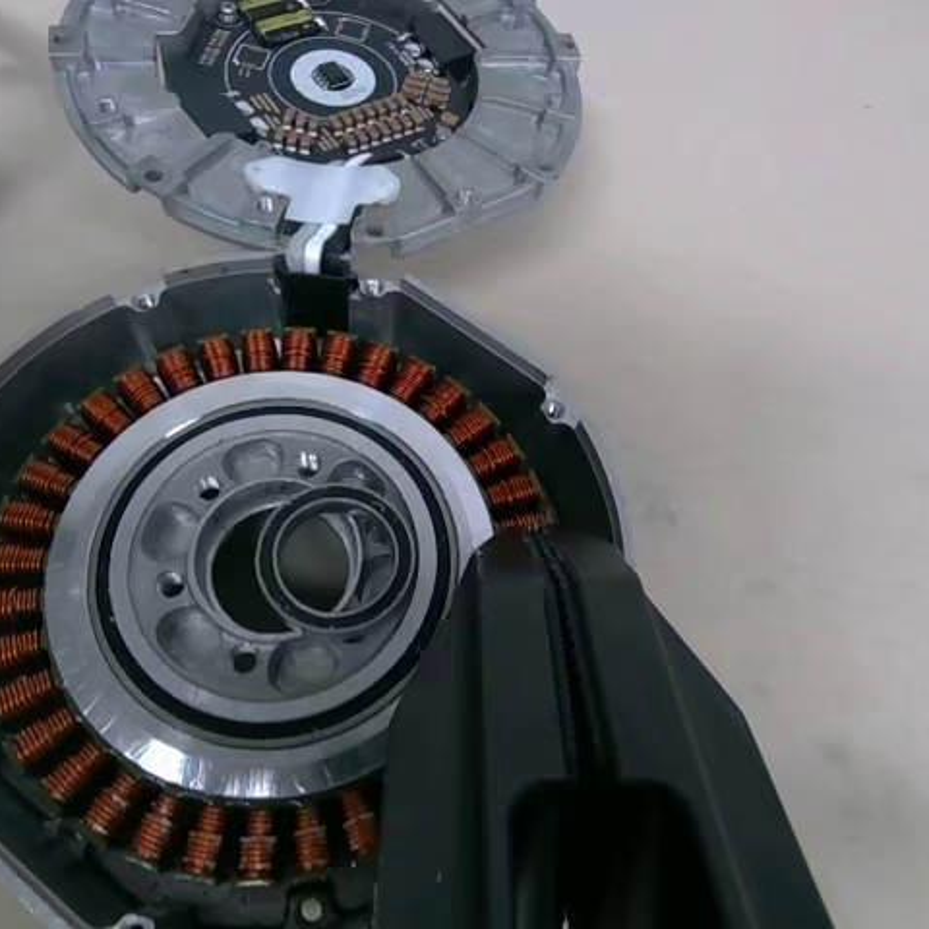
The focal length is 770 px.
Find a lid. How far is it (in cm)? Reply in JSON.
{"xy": [409, 120], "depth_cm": 13.9}
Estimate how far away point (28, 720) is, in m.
0.094
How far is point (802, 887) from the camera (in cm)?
5.3
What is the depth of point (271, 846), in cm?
9.0
